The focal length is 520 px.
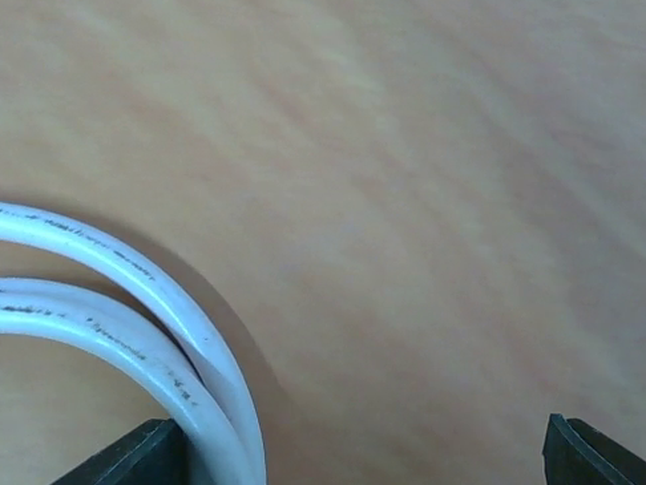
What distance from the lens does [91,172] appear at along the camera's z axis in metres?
0.109

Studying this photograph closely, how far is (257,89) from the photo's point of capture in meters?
0.119

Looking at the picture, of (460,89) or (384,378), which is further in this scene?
(460,89)

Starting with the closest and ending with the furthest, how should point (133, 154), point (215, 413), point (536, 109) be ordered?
point (215, 413)
point (133, 154)
point (536, 109)

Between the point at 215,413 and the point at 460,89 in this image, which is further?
the point at 460,89

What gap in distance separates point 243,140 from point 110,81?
0.030 m

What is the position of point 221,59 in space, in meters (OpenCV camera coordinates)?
(-0.023, -0.041, 0.120)

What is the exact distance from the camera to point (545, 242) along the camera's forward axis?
0.122m

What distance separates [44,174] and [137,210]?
19mm

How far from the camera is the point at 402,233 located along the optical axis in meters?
0.117

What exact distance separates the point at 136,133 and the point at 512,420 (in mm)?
101

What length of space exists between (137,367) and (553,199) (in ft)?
0.330

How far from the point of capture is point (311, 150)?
11.8 cm

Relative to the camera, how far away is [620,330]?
0.120 meters

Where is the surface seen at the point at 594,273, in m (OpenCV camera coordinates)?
(0.066, 0.007, 0.123)

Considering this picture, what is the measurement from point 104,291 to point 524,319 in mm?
90

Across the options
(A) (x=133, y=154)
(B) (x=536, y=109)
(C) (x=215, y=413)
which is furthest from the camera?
(B) (x=536, y=109)

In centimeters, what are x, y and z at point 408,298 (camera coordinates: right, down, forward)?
(1.9, 1.2, 11.3)

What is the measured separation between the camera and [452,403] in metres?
0.109

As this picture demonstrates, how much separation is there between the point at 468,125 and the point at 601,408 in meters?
0.074

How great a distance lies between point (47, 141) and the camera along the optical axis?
10.9 cm

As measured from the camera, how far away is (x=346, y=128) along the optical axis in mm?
121

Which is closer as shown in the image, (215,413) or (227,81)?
(215,413)
